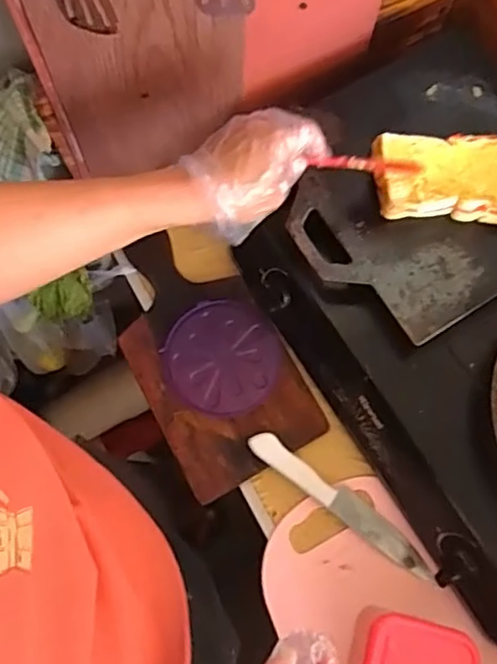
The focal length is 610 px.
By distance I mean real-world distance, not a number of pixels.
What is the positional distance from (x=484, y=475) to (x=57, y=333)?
630 mm

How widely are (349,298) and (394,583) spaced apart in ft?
1.063

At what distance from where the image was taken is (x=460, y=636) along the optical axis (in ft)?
1.921

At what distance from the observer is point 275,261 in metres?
0.754

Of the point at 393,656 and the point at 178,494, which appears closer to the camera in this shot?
the point at 393,656

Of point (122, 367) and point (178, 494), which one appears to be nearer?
point (122, 367)

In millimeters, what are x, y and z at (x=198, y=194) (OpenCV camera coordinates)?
(-42, -115, 504)

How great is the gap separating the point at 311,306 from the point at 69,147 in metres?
0.328

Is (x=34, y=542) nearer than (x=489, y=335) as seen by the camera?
Yes

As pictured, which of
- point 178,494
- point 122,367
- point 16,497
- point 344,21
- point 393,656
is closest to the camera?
point 16,497

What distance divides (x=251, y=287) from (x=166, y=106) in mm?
241

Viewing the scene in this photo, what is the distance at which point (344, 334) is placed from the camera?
728mm

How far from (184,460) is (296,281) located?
0.249 metres

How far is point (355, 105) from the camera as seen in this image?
2.266 feet

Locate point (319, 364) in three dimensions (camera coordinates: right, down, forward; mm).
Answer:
(86, 38, 737)

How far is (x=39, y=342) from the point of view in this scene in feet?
2.962

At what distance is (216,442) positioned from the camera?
0.727 m

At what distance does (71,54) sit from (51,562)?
0.439 meters

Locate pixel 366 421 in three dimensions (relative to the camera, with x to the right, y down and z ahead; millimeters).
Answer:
(133, 100, 692)

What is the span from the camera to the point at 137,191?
0.488m

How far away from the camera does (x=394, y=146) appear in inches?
25.18

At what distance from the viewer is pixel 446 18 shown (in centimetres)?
81.1

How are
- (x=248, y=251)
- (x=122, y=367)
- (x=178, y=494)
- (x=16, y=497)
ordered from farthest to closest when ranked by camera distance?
(x=178, y=494) > (x=122, y=367) > (x=248, y=251) > (x=16, y=497)
